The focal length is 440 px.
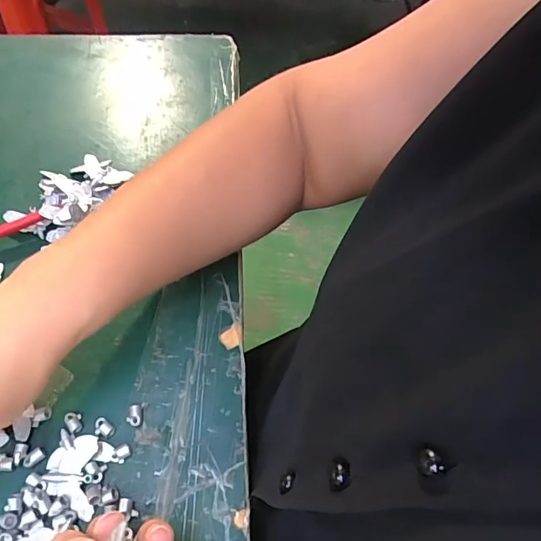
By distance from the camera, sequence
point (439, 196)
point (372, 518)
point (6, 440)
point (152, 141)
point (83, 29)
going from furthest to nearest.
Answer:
point (83, 29)
point (152, 141)
point (6, 440)
point (439, 196)
point (372, 518)

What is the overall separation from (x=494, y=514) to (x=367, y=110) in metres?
0.193

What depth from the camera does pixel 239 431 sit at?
276 mm

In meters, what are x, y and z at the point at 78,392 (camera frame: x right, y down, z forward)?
(-0.126, 0.079, 0.276)

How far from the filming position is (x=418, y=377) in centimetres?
17.4

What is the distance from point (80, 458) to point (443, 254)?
0.735ft

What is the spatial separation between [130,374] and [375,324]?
169 mm

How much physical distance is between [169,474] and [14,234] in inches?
8.50

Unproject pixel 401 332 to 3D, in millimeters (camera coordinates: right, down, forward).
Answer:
(53, 26, 190)

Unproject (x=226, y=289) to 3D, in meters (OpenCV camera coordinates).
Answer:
(-0.034, 0.014, 0.327)

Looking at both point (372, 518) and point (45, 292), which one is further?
point (45, 292)

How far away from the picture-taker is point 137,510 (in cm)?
24.5

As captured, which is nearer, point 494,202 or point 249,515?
point 494,202

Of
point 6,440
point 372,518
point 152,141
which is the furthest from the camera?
point 152,141

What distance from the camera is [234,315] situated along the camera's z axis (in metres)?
0.318

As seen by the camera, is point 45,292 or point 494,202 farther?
point 45,292

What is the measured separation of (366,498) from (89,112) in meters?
0.390

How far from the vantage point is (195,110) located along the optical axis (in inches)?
16.69

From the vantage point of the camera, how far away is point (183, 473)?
0.259 m

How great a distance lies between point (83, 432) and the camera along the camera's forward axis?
26.4cm

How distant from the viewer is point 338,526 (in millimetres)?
179

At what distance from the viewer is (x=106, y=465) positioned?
25.4 cm

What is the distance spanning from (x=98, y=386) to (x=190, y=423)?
0.217 ft
